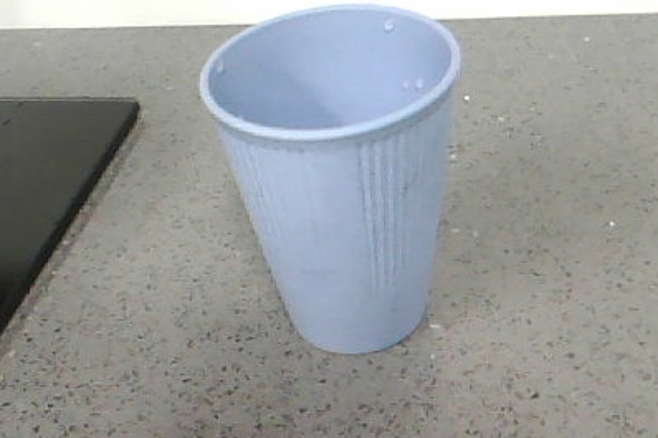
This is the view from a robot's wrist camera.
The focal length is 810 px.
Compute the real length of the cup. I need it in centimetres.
approx. 11.7 centimetres

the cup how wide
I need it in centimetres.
approx. 7.1 centimetres

